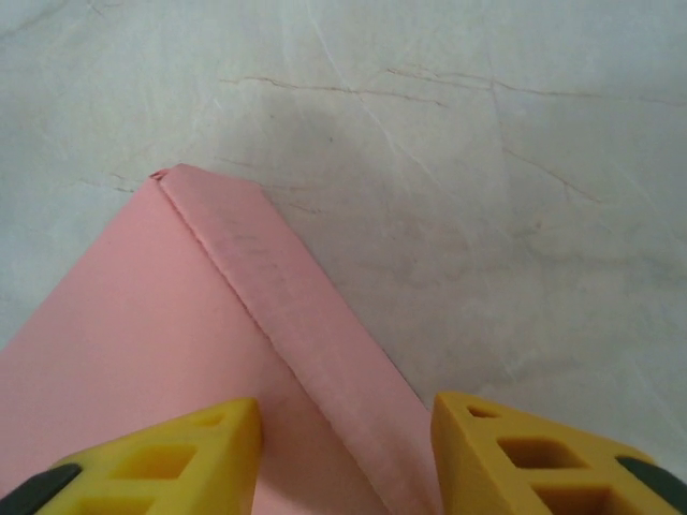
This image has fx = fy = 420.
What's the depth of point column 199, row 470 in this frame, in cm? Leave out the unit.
6.2
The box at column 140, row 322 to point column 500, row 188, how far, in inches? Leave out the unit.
3.8
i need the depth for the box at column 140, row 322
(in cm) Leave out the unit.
10.2
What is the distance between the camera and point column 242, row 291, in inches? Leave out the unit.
3.6
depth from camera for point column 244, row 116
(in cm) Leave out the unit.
13.5
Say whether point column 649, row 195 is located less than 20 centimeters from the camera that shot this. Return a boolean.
true
